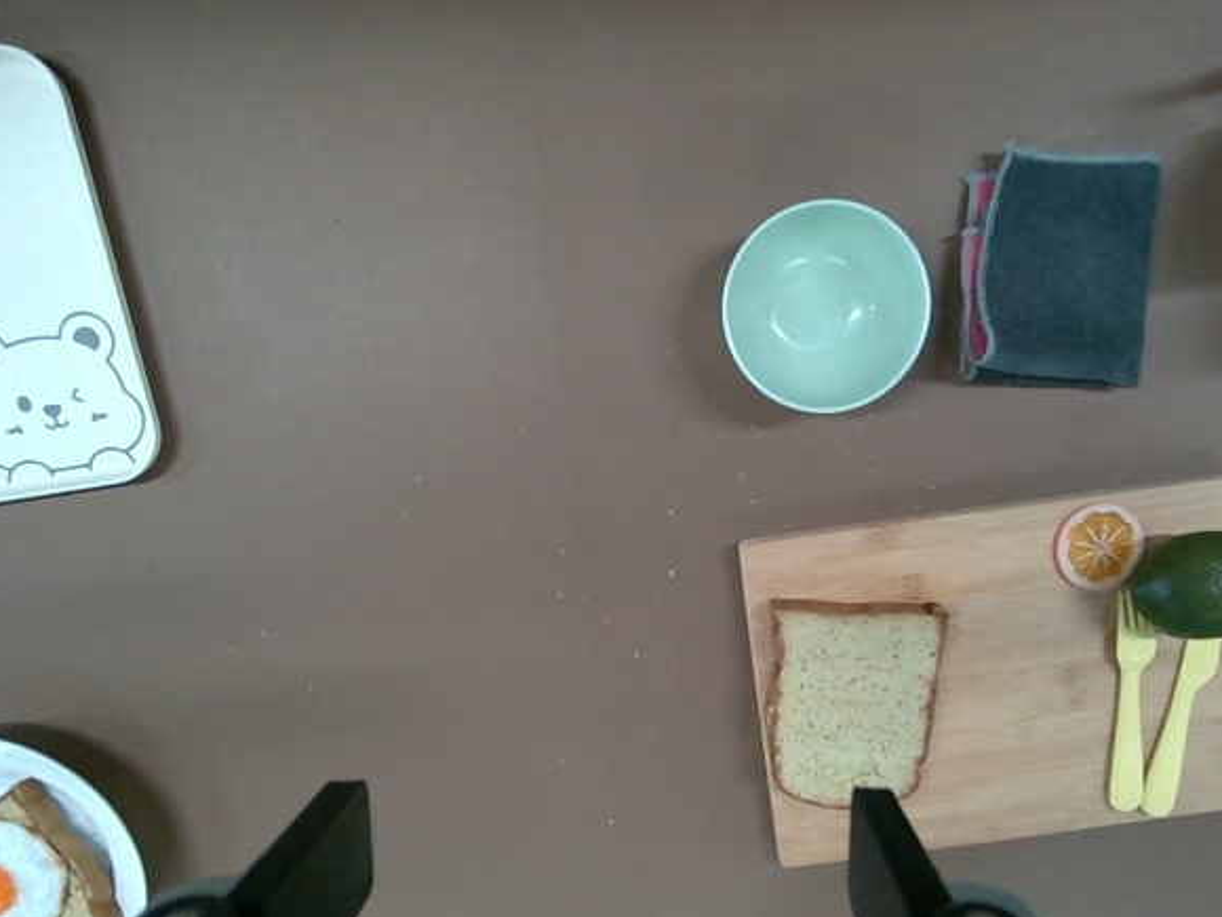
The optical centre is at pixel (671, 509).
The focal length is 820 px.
Tell me the x, y and z of the slice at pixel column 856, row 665 as seen from the camera, in mm, with x right, y down, z forward.
Answer:
(121, 102, 532)
